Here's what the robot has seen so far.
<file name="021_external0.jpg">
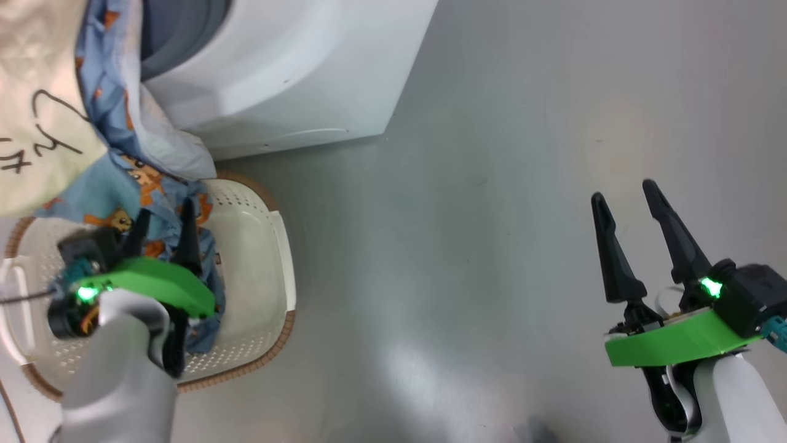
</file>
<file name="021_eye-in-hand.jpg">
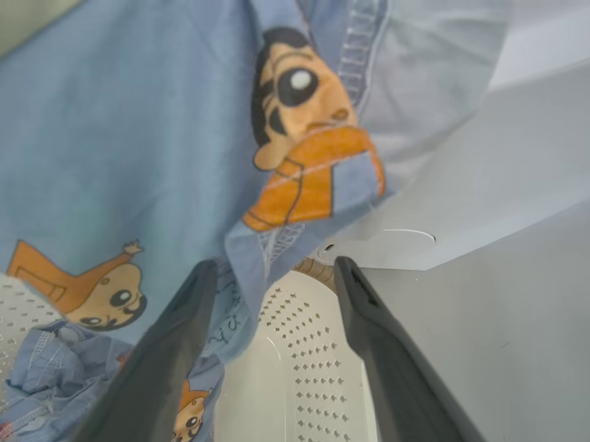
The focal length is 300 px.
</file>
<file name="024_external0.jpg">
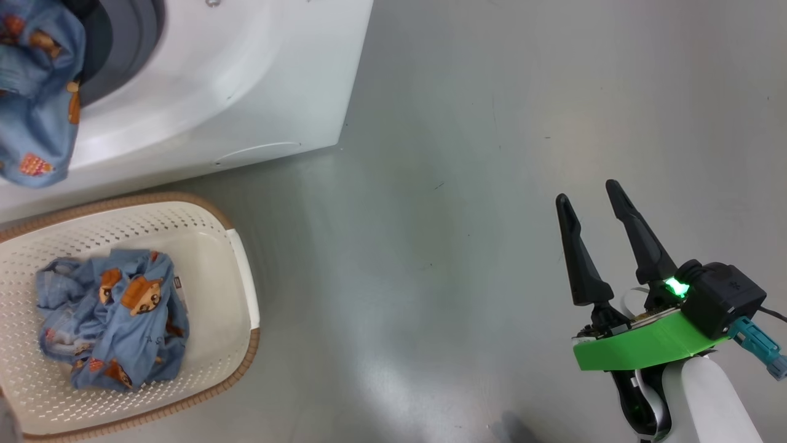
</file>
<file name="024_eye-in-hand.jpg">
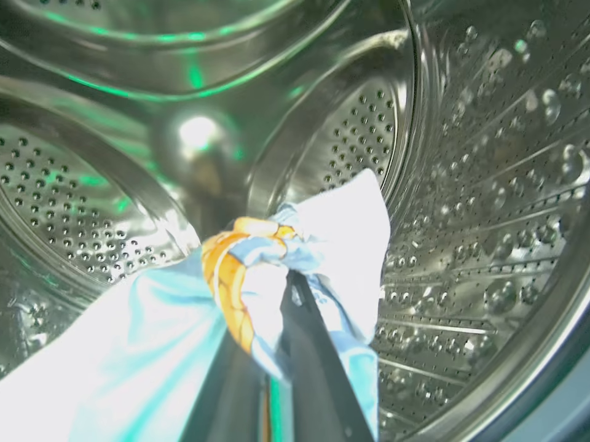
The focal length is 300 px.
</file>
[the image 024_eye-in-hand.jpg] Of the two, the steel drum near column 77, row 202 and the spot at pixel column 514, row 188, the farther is the steel drum near column 77, row 202.
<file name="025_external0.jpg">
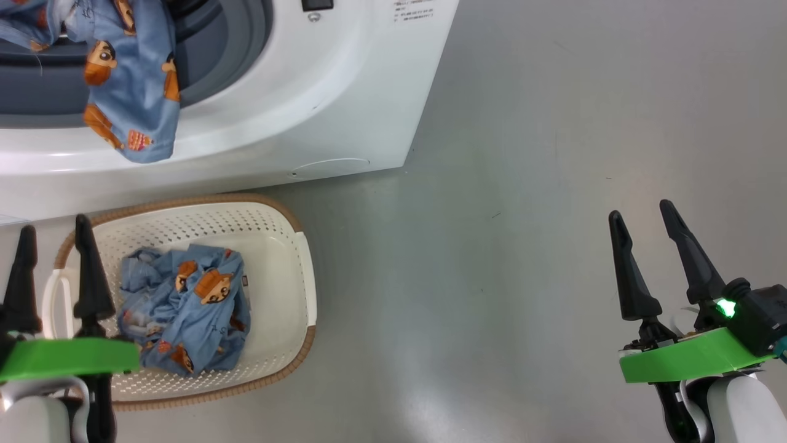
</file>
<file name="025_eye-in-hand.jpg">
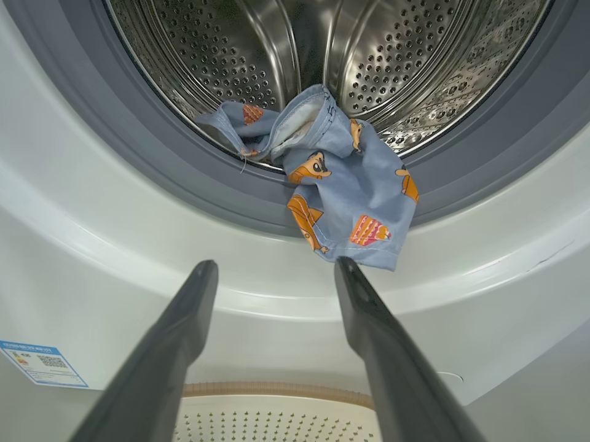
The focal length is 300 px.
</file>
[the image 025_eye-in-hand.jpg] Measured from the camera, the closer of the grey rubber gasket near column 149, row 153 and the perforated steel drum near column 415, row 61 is the grey rubber gasket.
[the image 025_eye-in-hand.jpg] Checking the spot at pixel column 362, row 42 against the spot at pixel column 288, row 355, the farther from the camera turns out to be the spot at pixel column 362, row 42.
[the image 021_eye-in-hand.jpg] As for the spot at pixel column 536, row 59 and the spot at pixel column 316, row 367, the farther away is the spot at pixel column 316, row 367.
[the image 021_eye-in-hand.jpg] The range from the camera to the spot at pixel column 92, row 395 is two hundred twelve millimetres.
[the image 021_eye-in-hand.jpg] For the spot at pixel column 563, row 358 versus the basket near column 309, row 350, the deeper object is the spot at pixel column 563, row 358.
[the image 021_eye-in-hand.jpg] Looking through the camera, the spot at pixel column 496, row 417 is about three hundred fifty-one millimetres away.
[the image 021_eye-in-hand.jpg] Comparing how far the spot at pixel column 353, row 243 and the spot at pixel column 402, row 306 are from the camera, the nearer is the spot at pixel column 353, row 243.
